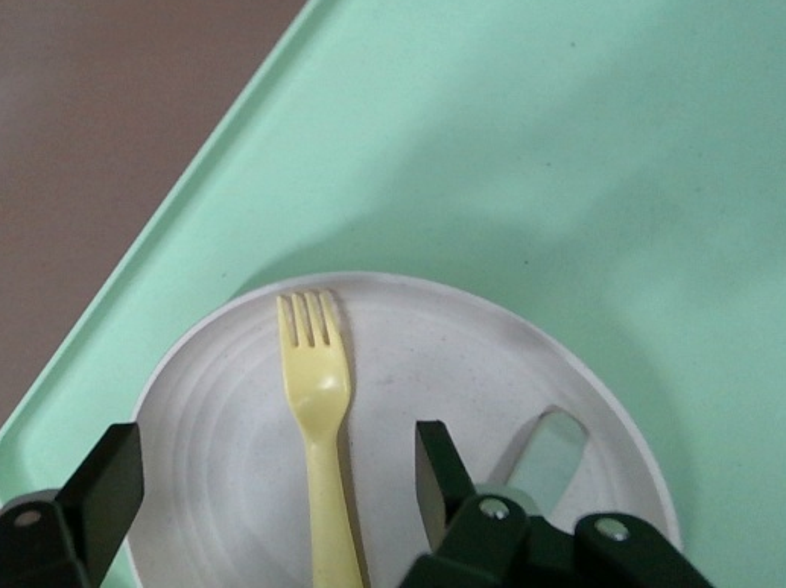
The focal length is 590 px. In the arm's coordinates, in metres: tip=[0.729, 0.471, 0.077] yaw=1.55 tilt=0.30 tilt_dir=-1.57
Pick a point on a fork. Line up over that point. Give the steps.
Fork: at (315, 359)
Where the gripper would land: (331, 368)
Gap right in the picture ≈ -0.006 m
Gap up in the picture ≈ 0.003 m
Picture right, in the arm's axes = (cos(yaw), sin(yaw)) = (cos(1.55), sin(1.55)) = (0.021, 1.000)
Picture up, in the arm's axes = (-sin(yaw), cos(yaw)) = (-1.000, 0.021)
Move = gap right × picture right + gap up × picture up = -0.006 × (0.021, 1.000) + 0.003 × (-1.000, 0.021) = (-0.003, -0.006) m
New position = tip + move = (0.729, 0.471) + (-0.003, -0.006) = (0.726, 0.465) m
Length of the move = √((-0.003)² + (-0.006)²) = 0.007 m
Lined up before the move (within 0.02 m)? 0.007 < 0.02, so yes
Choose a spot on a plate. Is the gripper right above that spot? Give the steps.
Plate: at (440, 353)
Where the gripper would land: (331, 368)
Gap right in the picture ≈ 0.039 m
Gap up in the picture ≈ 0.007 m
Picture right, in the arm's axes = (cos(yaw), sin(yaw)) = (cos(1.55), sin(1.55)) = (0.021, 1.000)
Picture up, in the arm's axes = (-sin(yaw), cos(yaw)) = (-1.000, 0.021)
Move = gap right × picture right + gap up × picture up = 0.039 × (0.021, 1.000) + 0.007 × (-1.000, 0.021) = (-0.006, 0.039) m
New position = tip + move = (0.729, 0.471) + (-0.006, 0.039) = (0.723, 0.510) m
Length of the move = √((-0.006)² + 0.039²) = 0.039 m
Lined up (within 0.02 m)? 0.039 ≥ 0.02, so no
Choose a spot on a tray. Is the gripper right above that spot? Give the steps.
Tray: at (528, 105)
Where the gripper would land: (331, 368)
Gap right in the picture ≈ 0.066 m
Gap up in the picture ≈ 0.094 m
Picture right, in the arm's axes = (cos(yaw), sin(yaw)) = (cos(1.55), sin(1.55)) = (0.021, 1.000)
Picture up, in the arm's axes = (-sin(yaw), cos(yaw)) = (-1.000, 0.021)
Move = gap right × picture right + gap up × picture up = 0.066 × (0.021, 1.000) + 0.094 × (-1.000, 0.021) = (-0.093, 0.068) m
New position = tip + move = (0.729, 0.471) + (-0.093, 0.068) = (0.636, 0.539) m
Length of the move = √((-0.093)² + 0.068²) = 0.115 m
Lined up (within 0.02 m)? 0.115 ≥ 0.02, so no
